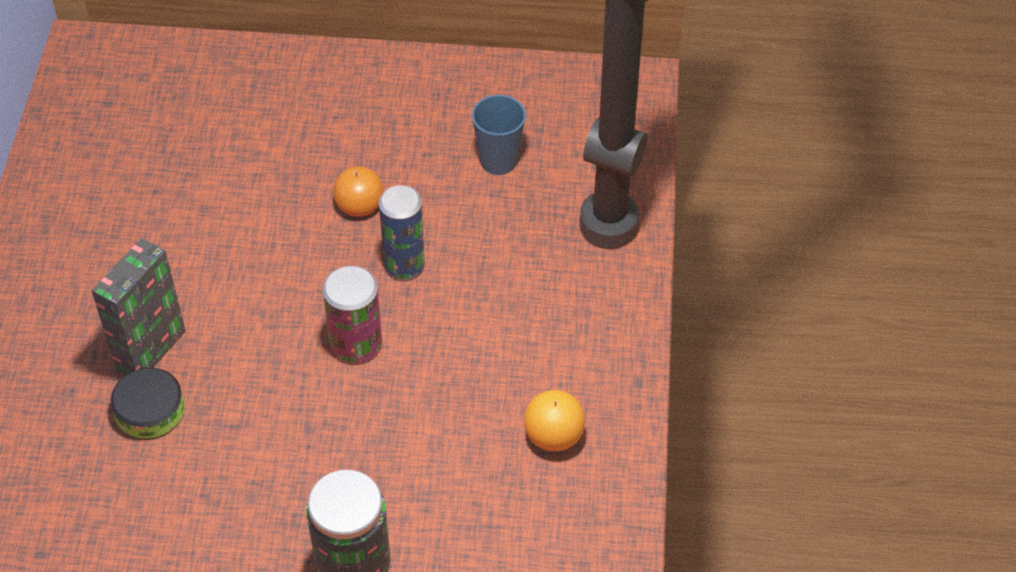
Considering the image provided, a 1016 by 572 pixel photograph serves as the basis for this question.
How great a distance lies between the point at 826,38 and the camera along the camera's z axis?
358.1 cm

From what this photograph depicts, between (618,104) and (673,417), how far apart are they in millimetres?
1084

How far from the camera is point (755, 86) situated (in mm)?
3500

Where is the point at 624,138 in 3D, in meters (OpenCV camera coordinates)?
(0.142, -0.180, 2.109)

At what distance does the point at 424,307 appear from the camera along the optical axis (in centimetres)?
220.5

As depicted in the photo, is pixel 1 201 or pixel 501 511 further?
pixel 1 201

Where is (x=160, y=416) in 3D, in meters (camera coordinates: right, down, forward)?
(-0.415, 0.155, 2.064)

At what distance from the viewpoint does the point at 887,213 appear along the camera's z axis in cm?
330.6

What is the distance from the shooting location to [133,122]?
2.389 m

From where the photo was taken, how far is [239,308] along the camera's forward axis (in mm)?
2203

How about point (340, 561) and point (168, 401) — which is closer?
point (340, 561)

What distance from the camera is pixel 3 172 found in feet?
7.656

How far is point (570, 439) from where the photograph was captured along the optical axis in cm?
204.2

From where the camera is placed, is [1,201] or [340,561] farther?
[1,201]

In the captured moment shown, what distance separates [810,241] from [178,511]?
5.259 ft

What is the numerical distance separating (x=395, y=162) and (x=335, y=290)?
334 millimetres

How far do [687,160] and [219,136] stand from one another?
1.255m

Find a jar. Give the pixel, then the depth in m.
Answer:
(348, 524), 1.862 m
